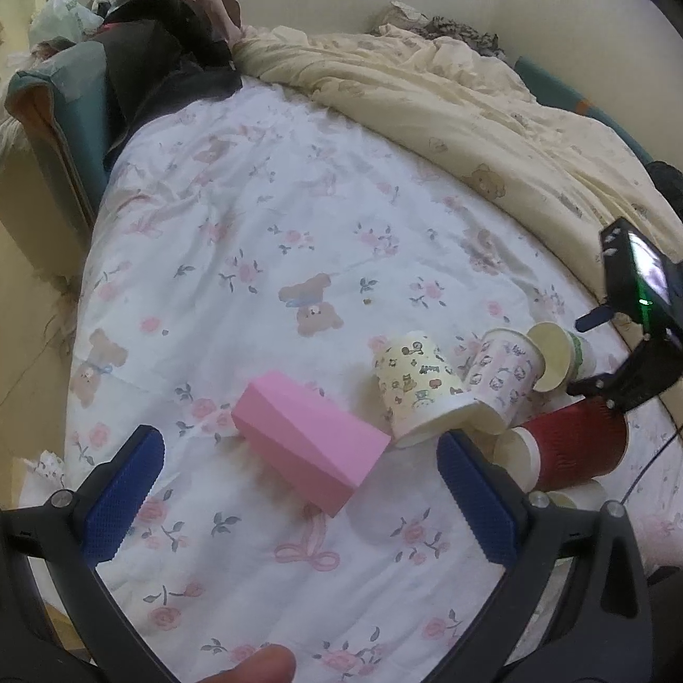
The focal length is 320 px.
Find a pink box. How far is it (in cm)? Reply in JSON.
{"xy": [316, 444], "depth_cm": 18.0}
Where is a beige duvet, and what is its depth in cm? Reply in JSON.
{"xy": [465, 124], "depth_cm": 38.3}
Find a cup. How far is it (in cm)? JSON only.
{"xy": [508, 363], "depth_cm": 21.8}
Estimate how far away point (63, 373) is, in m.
0.71
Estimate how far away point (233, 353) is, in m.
0.26
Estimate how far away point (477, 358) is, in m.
0.25
